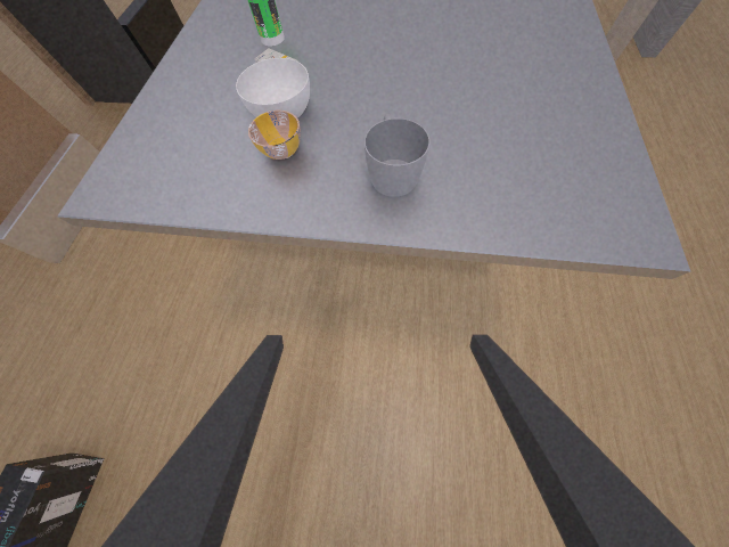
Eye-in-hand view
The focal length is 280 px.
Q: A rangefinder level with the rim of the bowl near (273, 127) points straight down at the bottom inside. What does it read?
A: 39 mm.
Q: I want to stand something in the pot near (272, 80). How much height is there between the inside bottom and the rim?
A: 46 mm.
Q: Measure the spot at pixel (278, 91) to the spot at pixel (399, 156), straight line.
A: 291 mm.
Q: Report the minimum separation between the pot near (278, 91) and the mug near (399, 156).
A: 155 mm.
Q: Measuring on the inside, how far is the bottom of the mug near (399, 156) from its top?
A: 69 mm.
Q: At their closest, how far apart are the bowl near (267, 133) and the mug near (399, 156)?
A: 120 mm.
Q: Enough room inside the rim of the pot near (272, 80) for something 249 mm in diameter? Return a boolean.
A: False
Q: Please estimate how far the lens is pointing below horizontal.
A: 66 degrees.
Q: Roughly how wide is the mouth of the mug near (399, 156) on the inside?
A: 87 mm.
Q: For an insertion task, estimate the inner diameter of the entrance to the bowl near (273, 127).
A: 78 mm.
